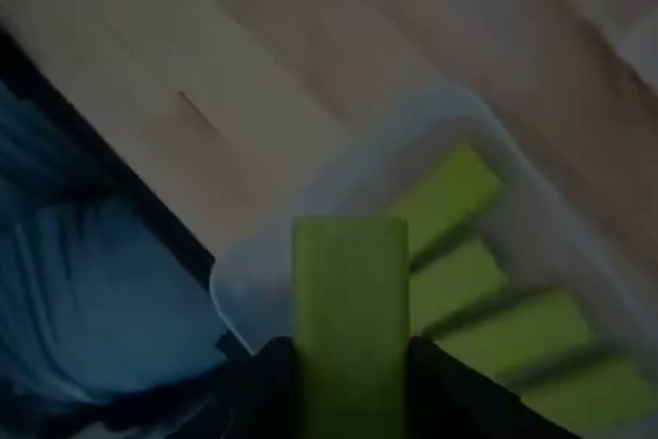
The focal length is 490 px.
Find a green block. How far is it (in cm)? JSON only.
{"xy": [462, 277], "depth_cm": 21.0}
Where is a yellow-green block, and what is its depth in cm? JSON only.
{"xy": [456, 190], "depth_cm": 19.6}
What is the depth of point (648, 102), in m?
0.175
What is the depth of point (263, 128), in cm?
24.0
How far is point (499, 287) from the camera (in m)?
0.209
